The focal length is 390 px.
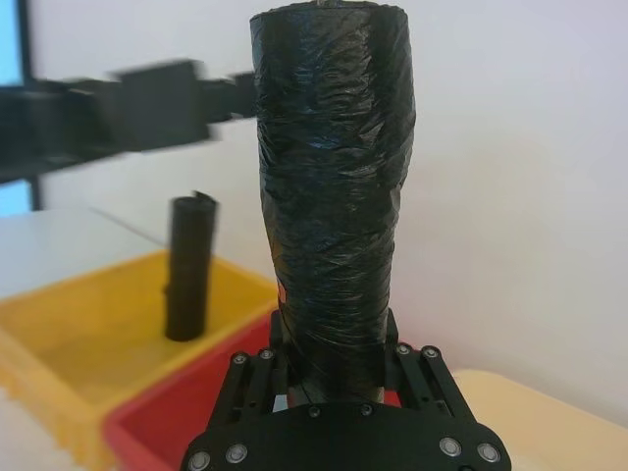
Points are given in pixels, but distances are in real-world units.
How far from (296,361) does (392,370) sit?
3.8cm

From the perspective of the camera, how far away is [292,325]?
15.2 cm

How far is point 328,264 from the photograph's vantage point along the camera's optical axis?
0.136 m

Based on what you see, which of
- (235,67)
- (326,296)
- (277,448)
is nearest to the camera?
(277,448)

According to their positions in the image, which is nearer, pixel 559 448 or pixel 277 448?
pixel 277 448

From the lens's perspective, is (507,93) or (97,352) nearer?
(507,93)

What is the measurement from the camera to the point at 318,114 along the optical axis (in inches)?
4.46

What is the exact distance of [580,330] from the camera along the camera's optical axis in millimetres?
369

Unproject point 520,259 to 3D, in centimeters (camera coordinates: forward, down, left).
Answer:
(38.4, 2.4, -20.5)

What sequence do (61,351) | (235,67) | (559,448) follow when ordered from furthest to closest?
(235,67) → (61,351) → (559,448)

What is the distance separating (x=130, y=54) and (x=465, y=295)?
2.094ft

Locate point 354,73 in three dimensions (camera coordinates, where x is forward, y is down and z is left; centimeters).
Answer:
(10.7, -4.5, -1.1)

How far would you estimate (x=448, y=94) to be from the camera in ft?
1.260

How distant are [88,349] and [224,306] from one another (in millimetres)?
151

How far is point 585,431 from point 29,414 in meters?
0.466

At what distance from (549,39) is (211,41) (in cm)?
41.8

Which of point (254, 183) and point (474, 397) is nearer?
point (474, 397)

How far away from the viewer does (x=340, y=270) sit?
5.39 inches

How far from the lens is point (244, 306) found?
0.468 meters

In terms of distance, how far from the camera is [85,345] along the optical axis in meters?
0.393

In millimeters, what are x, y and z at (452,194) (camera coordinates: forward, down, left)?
(405, -43, -144)

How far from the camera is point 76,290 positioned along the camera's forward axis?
0.378 metres

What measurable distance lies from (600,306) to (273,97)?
38.2 cm
